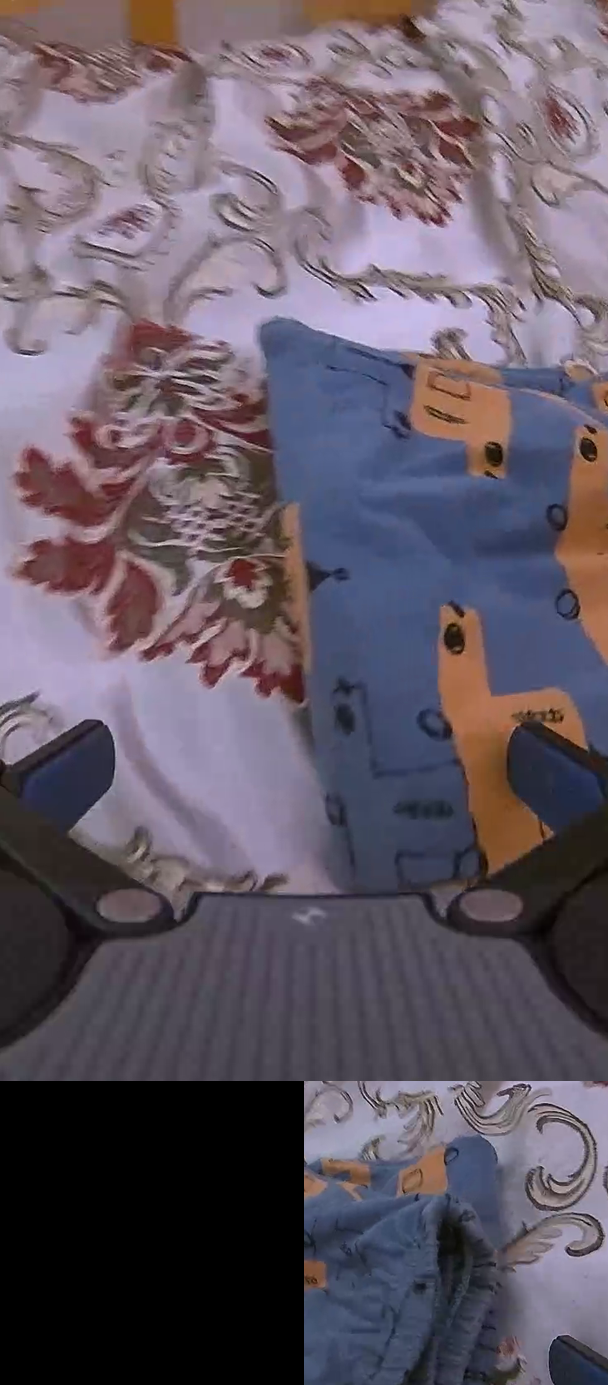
<question>Estimate how far from the lens the pants at pixel <363, 1289> is. Report lengths in inches.</question>
<answer>7.1 inches</answer>
<question>Quick one: depth of the spot at <492, 1085> (inches)?</question>
<answer>11.1 inches</answer>
<question>Please tell me whether the spot at <595, 1384> or the spot at <578, 1103> is farther from the camera.</question>
<answer>the spot at <578, 1103></answer>
<question>What's the z-distance of the spot at <451, 1161> from the camera (inches)?</question>
<answer>8.7 inches</answer>
